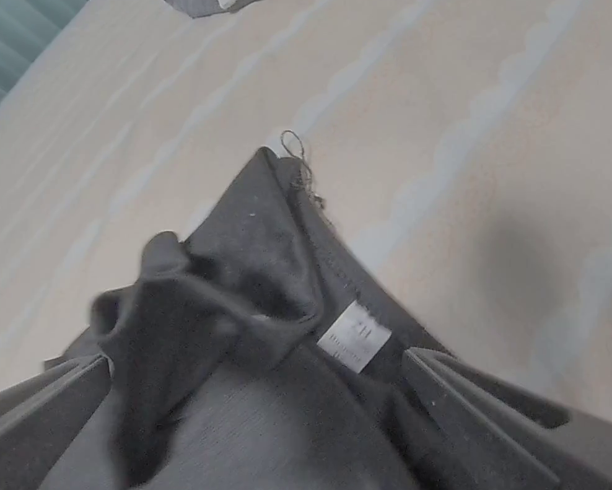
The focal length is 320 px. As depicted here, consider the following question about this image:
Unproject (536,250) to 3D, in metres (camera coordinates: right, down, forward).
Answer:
(0.086, 0.004, 0.110)

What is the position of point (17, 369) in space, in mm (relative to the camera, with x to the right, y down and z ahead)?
(-240, 119, 203)

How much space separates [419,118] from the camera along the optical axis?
0.14m

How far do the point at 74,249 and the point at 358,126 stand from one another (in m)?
0.23

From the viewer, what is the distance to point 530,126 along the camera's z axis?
0.12 meters

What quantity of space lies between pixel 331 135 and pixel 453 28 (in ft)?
0.32

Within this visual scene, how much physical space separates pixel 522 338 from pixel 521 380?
0.01m

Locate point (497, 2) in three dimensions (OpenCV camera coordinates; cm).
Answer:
(12.0, -13.5, 14.6)

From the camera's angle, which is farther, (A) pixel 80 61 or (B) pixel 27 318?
(A) pixel 80 61

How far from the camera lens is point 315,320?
130mm

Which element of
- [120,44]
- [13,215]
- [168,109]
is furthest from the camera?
[120,44]

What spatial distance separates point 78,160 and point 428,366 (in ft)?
1.12

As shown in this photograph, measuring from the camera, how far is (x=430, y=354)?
9.3 cm

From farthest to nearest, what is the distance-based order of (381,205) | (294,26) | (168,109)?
(168,109), (294,26), (381,205)

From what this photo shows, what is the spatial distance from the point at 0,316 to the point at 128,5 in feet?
1.82

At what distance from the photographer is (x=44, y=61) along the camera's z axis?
0.64 meters

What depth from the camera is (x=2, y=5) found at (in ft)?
2.31

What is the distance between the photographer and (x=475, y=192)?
12.6 centimetres

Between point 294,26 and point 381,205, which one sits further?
point 294,26

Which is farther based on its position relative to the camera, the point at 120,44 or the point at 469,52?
the point at 120,44

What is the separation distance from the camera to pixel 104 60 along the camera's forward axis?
0.36 metres

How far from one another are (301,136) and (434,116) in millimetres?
69

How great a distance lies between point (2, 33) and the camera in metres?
0.78
